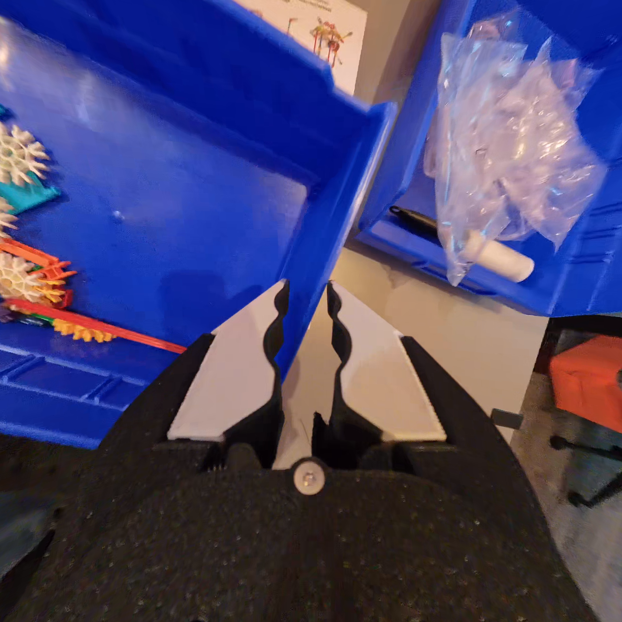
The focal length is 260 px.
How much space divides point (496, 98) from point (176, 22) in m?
0.230

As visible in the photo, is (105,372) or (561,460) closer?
(105,372)

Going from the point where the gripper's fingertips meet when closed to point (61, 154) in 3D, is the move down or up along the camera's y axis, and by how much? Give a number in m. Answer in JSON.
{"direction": "up", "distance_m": 0.092}

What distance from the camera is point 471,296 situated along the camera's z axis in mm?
287

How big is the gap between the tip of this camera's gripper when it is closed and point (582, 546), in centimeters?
254.5

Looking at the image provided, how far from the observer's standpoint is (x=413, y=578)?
40 mm

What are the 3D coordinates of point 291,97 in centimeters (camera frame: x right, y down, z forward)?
(-1.1, -11.5, 14.1)

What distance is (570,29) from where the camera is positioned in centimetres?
26.0

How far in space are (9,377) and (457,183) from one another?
29.9cm

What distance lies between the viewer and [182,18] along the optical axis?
12.0cm

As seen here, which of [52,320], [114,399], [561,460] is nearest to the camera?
[114,399]

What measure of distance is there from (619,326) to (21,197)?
5.608 ft

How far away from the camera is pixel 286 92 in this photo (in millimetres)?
139

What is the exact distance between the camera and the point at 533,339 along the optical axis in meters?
0.310

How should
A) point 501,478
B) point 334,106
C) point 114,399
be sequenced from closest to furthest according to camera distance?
point 501,478, point 334,106, point 114,399

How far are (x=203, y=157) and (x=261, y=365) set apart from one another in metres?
0.183

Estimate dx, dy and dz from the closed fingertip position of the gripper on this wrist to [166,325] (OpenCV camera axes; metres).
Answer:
(-0.119, 0.026, 0.060)

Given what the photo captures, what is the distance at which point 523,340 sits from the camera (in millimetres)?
307

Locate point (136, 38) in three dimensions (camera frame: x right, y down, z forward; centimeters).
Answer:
(-9.4, -14.7, 14.1)

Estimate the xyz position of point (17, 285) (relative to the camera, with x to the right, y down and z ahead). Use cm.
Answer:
(-19.7, -1.7, 17.5)

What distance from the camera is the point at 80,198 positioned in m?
0.185

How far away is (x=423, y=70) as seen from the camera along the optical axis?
0.206 meters

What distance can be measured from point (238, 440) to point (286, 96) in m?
0.167

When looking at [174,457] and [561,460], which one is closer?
[174,457]

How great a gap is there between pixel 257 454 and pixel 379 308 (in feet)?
0.575

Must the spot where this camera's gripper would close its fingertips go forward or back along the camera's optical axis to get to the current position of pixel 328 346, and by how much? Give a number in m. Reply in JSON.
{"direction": "forward", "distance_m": 0.107}

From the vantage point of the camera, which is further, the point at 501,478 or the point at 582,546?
the point at 582,546
